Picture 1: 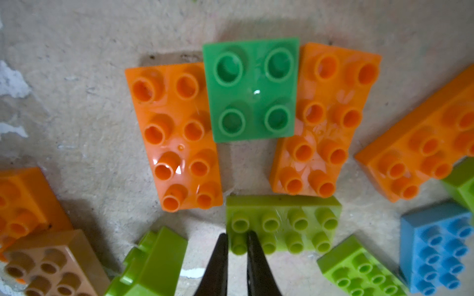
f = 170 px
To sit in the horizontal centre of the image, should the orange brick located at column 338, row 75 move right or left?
left
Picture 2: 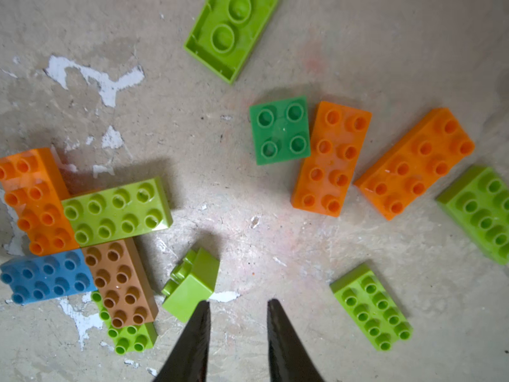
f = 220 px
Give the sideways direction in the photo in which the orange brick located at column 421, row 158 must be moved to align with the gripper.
left
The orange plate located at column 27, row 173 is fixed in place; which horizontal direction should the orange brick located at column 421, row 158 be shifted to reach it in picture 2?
left
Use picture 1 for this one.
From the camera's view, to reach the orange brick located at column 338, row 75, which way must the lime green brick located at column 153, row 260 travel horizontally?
right
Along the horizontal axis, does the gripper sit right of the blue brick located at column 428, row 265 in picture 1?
No.
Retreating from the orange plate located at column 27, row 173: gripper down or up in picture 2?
down
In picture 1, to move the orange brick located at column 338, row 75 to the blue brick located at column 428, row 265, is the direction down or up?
down
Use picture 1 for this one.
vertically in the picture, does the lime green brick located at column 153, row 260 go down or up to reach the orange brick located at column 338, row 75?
up
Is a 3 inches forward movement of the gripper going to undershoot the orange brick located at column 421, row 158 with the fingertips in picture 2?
No.
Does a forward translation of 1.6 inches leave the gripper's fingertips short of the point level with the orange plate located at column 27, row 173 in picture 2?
Yes.
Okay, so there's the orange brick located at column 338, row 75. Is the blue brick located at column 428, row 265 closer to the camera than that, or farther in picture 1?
farther
